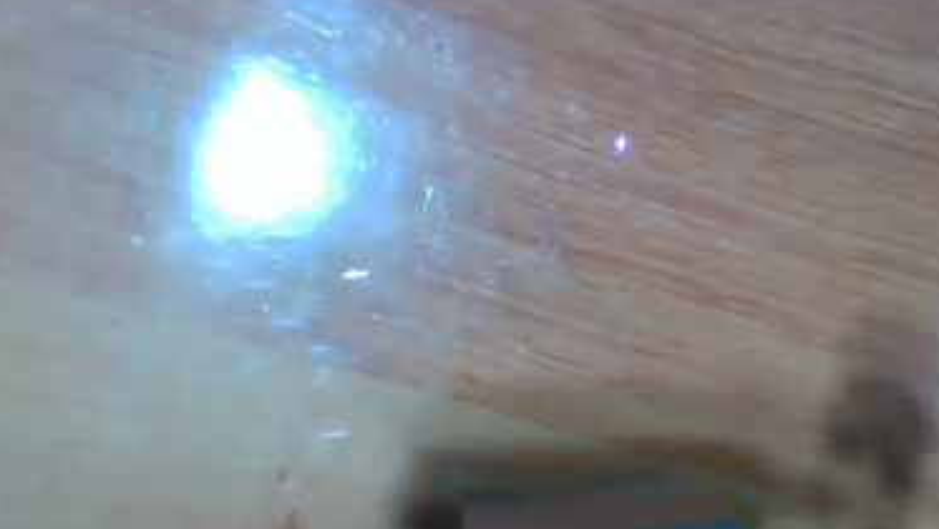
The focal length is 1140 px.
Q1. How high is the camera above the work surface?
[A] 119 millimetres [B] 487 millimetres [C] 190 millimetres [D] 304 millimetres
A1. [D] 304 millimetres

